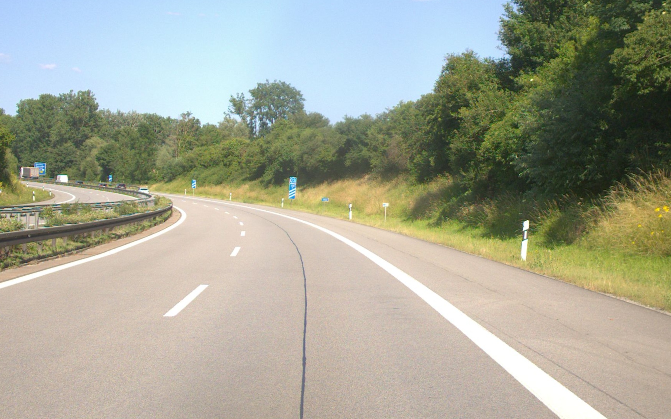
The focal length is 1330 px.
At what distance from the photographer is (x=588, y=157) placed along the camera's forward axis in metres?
44.9

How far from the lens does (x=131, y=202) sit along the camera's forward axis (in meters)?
56.7

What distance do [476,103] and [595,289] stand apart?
4804 centimetres

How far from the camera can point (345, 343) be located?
13.7 meters

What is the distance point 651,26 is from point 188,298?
899 inches

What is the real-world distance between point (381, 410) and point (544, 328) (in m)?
6.11

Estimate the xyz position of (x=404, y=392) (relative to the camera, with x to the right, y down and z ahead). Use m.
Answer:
(0.54, 1.42, 10.38)

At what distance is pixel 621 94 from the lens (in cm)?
4275

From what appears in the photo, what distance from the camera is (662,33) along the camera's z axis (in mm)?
36156

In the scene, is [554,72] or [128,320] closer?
[128,320]

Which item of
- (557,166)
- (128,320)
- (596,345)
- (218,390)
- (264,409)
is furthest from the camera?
(557,166)

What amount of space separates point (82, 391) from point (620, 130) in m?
36.5

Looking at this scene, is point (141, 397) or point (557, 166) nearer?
point (141, 397)

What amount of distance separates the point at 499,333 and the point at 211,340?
319 centimetres

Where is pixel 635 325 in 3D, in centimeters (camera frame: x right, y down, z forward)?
(357, 137, 1578)

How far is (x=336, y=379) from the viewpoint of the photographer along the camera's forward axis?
11136mm

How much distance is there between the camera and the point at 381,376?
11.2m

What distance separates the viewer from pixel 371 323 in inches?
629

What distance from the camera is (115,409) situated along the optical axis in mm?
9527

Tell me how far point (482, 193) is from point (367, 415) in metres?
57.0

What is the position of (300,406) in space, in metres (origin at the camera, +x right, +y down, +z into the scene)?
(-0.26, 1.43, 9.70)

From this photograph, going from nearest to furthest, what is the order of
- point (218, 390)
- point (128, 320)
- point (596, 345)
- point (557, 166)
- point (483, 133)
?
point (218, 390) → point (596, 345) → point (128, 320) → point (557, 166) → point (483, 133)
